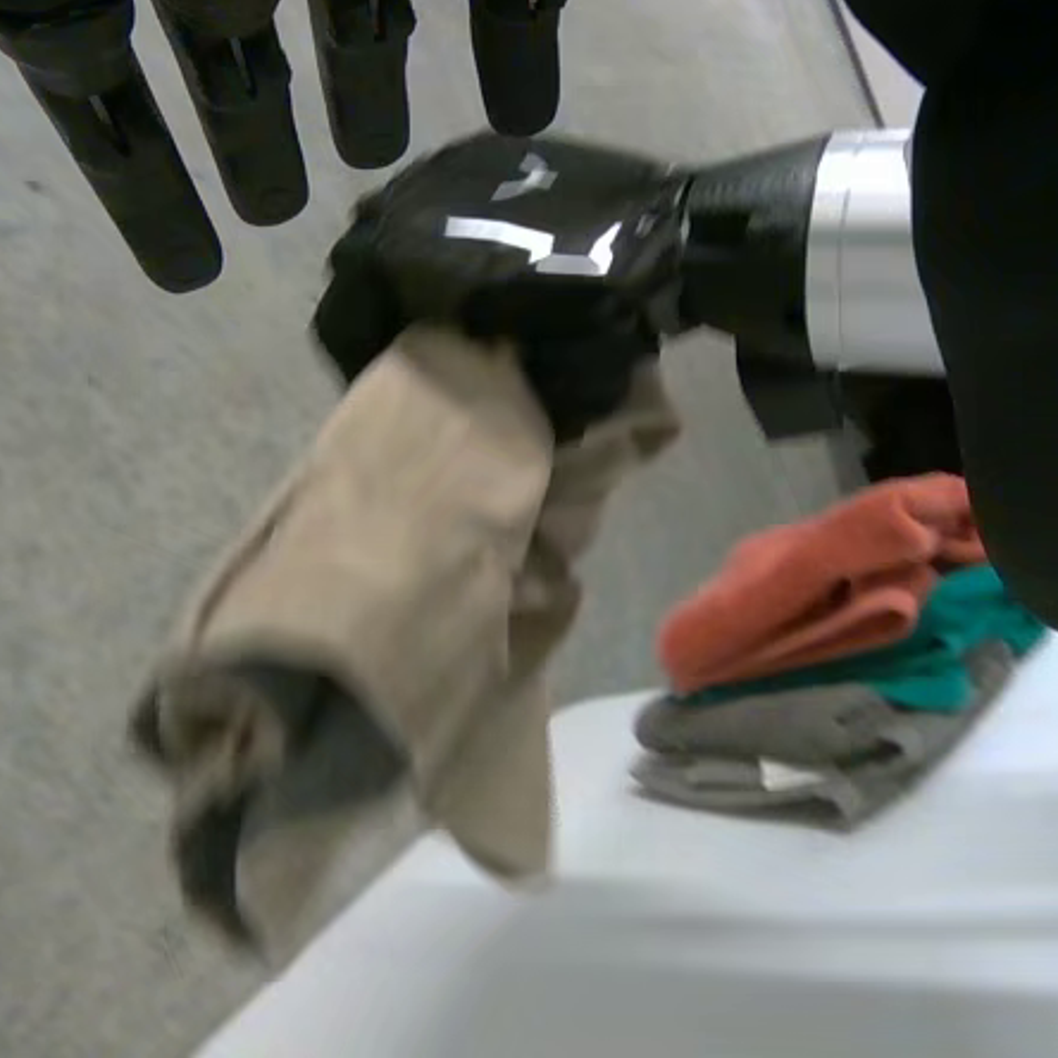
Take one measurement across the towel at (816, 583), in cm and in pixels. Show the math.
True span ~ 8.6 cm
Edges: (797, 524), (840, 655)
Span in the image = sqrt((840 - 797)**2 + (655 - 524)**2) = 138 px
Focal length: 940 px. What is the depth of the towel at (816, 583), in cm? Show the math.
Depth = focal length * true span / span in the image = 940 * 8.6 / 138 = 58.6 cm
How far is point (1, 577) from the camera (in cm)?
60.1
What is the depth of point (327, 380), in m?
0.85
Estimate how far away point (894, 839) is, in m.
0.51
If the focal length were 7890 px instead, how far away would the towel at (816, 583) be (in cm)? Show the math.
Depth = focal length * true span / span in the image = 7890 * 8.6 / 138 = 491.7 cm
